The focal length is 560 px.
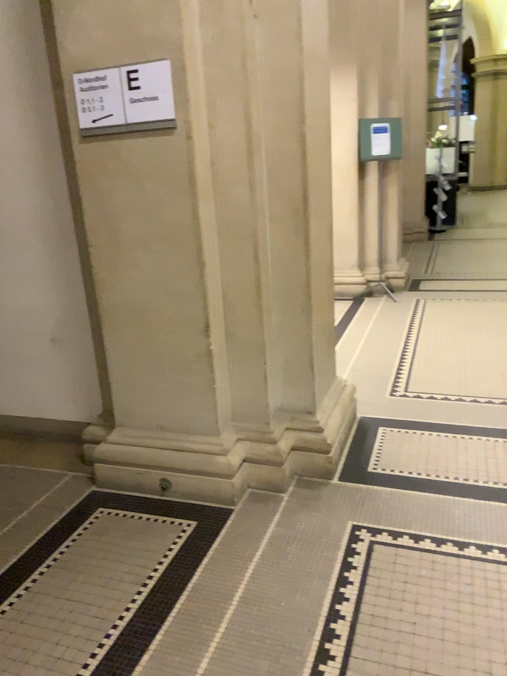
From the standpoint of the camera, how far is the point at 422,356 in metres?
4.11

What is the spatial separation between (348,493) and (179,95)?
5.90 feet

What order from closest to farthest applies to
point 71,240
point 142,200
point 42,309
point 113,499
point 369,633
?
point 369,633
point 142,200
point 113,499
point 71,240
point 42,309

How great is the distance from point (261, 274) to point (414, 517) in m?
1.19

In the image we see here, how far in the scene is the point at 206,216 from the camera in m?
2.34

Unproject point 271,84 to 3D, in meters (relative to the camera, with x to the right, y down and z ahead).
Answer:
(0.08, -0.99, 2.25)

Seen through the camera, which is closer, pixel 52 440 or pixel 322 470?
pixel 322 470

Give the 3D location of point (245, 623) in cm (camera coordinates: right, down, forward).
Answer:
(-2, 94, 180)

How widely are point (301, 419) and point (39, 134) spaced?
188 centimetres

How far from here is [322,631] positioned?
1.76 metres

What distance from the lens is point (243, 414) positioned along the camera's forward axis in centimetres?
256

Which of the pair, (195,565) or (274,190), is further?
(274,190)

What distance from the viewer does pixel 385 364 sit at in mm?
3982

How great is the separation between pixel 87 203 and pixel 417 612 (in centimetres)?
198

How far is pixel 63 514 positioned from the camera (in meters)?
2.44

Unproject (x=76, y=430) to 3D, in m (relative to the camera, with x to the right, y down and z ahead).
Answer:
(-0.98, 0.56, 3.12)

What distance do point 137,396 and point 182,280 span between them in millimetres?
609

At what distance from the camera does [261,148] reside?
90.3 inches

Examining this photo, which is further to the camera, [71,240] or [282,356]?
[71,240]

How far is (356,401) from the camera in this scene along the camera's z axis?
3.39 m

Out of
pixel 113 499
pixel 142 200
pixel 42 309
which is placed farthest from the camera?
pixel 42 309

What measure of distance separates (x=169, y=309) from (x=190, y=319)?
0.10m

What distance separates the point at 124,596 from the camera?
1.94 metres
